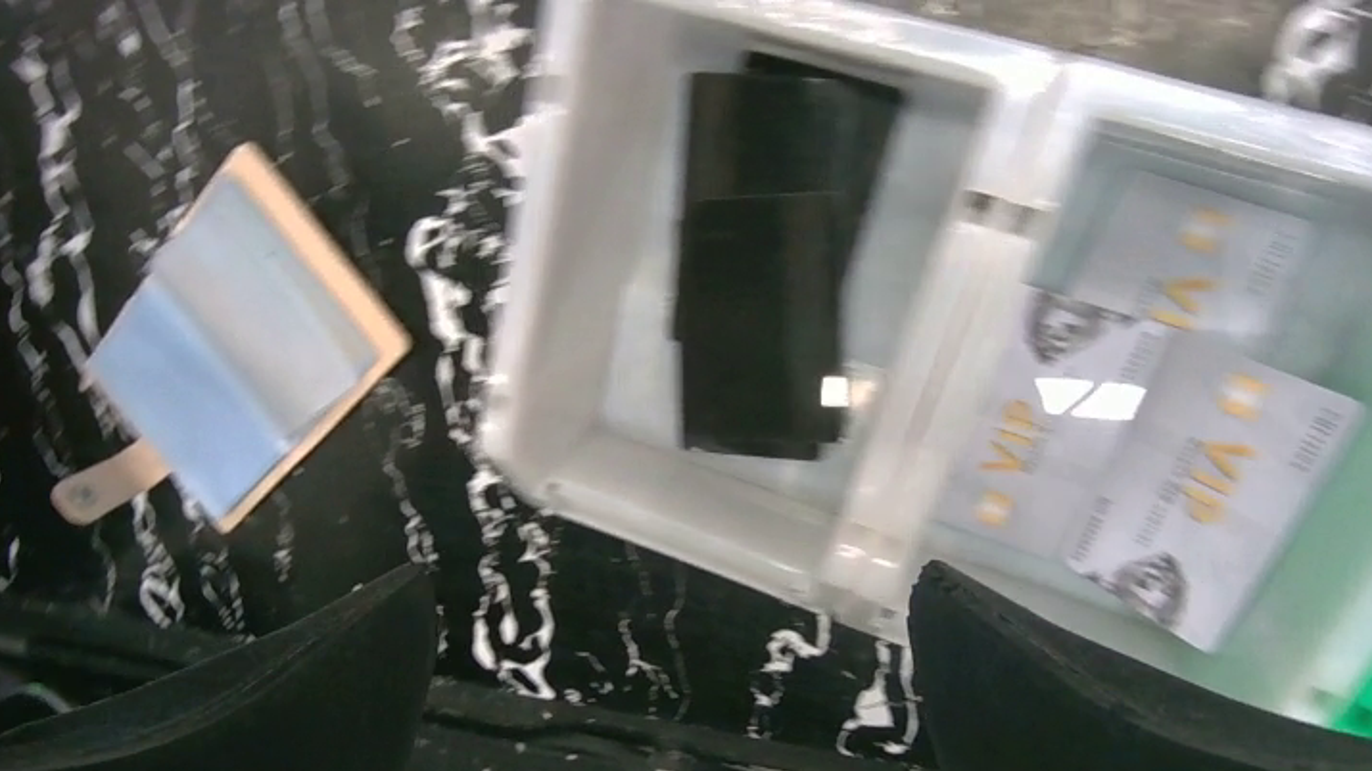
Lengthwise, the silvery-white credit card at x=1240, y=432 comes in at around 84 millimeters.
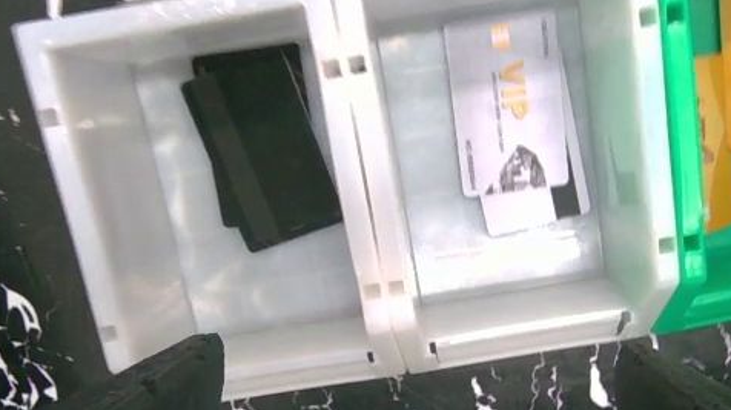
Lengthwise, the silvery credit card at x=502, y=49 comes in at around 84 millimeters.
